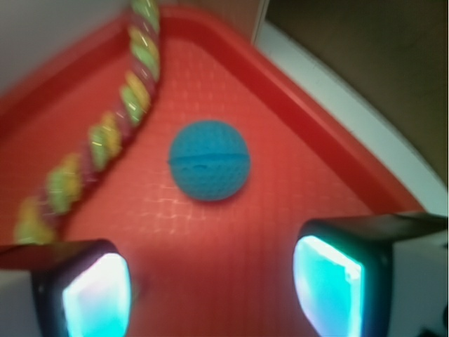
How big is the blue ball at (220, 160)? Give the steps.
True span ≈ 3.8 cm
Endpoints: (168, 160), (250, 160)
Apparent span = 250 - 168 = 82 px
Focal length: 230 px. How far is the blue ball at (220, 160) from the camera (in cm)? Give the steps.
Depth = focal length × true span / apparent span = 230 × 3.8 / 82 = 10.7 cm
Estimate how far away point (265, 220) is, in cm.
13.2
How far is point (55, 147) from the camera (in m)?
0.14
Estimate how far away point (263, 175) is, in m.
0.14
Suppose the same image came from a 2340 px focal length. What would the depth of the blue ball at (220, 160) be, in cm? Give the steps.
Depth = focal length × true span / apparent span = 2340 × 3.8 / 82 = 108.4 cm
